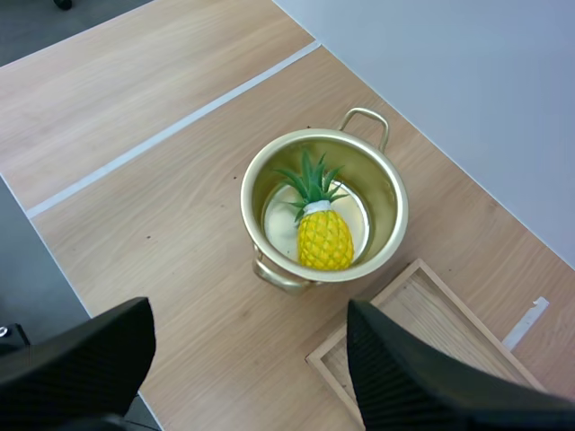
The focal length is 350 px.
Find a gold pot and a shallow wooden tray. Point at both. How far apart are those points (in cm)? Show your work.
Gold pot: pixel (374, 211), depth ≈ 40.2 cm
Shallow wooden tray: pixel (416, 300), depth ≈ 37.7 cm
Difference across the image ≈ 10.5 cm
Depth difference = 40.2 − 37.7 = 2.5 cm
Total distance = √(difference across the image² + depth difference²) = √(10.5² + 2.5²) = 10.8 cm
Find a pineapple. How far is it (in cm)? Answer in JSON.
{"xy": [324, 235], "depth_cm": 34.6}
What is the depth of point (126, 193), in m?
0.411
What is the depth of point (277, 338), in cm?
36.1
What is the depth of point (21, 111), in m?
0.443
